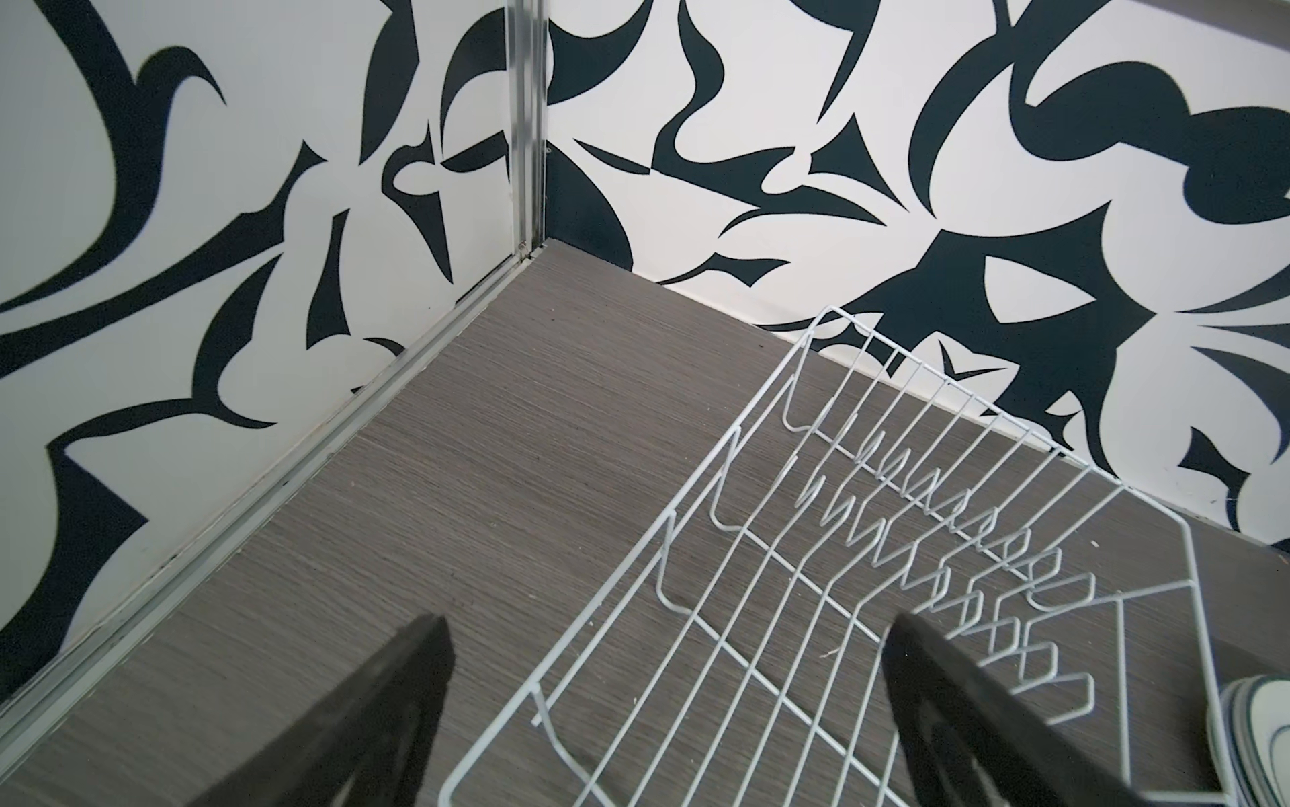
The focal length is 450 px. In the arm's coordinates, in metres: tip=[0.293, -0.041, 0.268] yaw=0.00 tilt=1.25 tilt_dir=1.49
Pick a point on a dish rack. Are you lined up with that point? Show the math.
Dish rack: at (916, 502)
Going straight down, the gripper lands at: (560, 780)
Error right in the picture ≈ 0.324 m
Error up in the picture ≈ 0.208 m
Picture right, in the arm's axes = (cos(yaw), sin(yaw)) = (cos(0.00), sin(0.00)) = (1.000, 0.000)
Picture up, in the arm's axes = (-sin(yaw), cos(yaw)) = (0.000, 1.000)
Move = error right × picture right + error up × picture up = 0.324 × (1.000, 0.000) + 0.208 × (0.000, 1.000) = (0.324, 0.208) m
New position = tip + move = (0.293, -0.041) + (0.324, 0.208) = (0.617, 0.167) m
Distance to move = √(0.324² + 0.208²) = 0.385 m
Lined up (within 0.02 m)? 0.385 ≥ 0.02, so no
